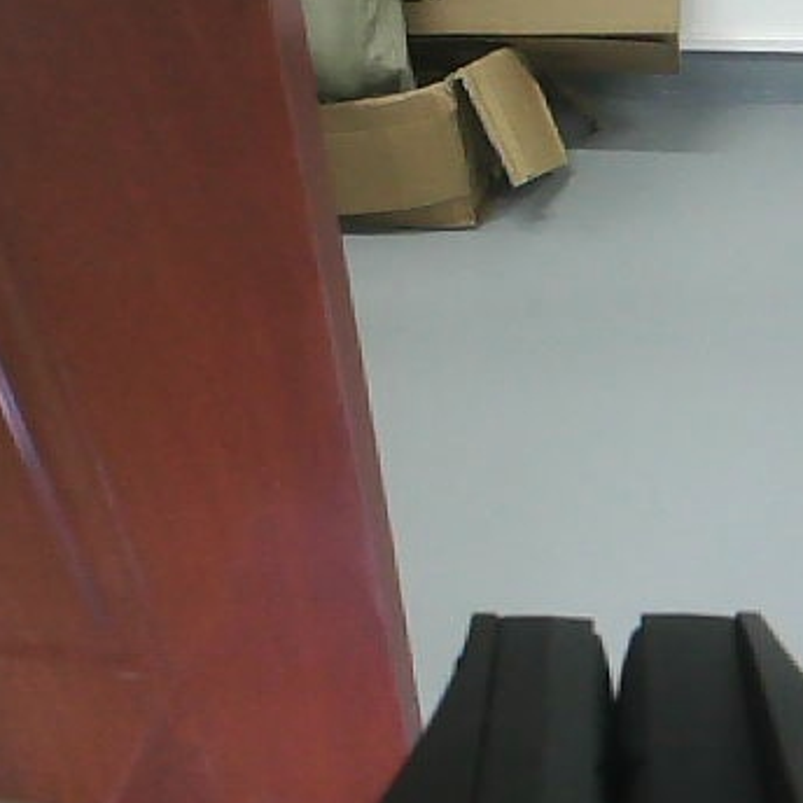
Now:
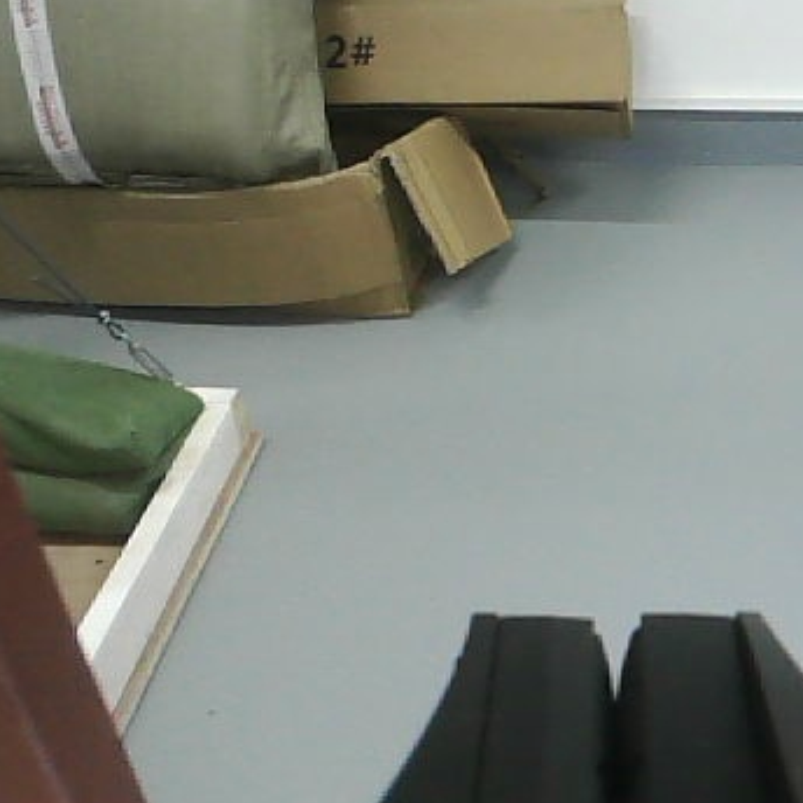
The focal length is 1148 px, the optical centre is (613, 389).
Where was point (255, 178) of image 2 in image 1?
[345, 94]
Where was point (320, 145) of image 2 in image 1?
[401, 66]
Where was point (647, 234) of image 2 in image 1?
[693, 162]
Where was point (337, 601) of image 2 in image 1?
[419, 451]
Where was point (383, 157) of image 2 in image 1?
[456, 79]
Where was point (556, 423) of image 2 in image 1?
[610, 316]
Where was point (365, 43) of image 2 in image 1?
out of view
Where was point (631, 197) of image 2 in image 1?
[678, 131]
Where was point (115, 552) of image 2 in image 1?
hidden
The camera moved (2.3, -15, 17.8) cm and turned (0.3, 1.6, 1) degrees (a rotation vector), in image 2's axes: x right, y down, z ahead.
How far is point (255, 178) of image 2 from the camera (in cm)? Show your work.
Match in image 1: (345, 94)
Lens distortion: small
With the camera's turn undone = (345, 94) rotated by (-0.3, -1.6, -1) degrees = (306, 103)
Parallax in y = 103 − 178 = -75 px
Pixels from centre = 103 − 389 = -286 px
Depth = (focal length × move down − pixels from centre × move ahead) / parallax = (1148 × (-15) − (-286) × 17.8) / (-75) = (-17220 − (-5090.8)) / (-75) = -12129.2 / (-75) = 161.7 cm
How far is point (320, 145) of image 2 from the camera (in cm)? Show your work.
Match in image 1: (401, 66)
Lens distortion: small
With the camera's turn undone = (401, 66) rotated by (-0.3, -1.6, -1) degrees = (362, 75)
Parallax in y = 75 − 145 = -70 px
Pixels from centre = 75 − 389 = -314 px
Depth = (focal length × move down − pixels from centre × move ahead) / parallax = (1148 × (-15) − (-314) × 17.8) / (-70) = (-17220 − (-5589.2)) / (-70) = -11630.8 / (-70) = 166.2 cm
